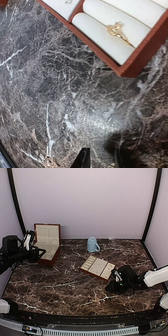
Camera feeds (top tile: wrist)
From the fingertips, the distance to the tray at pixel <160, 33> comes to 4 inches.
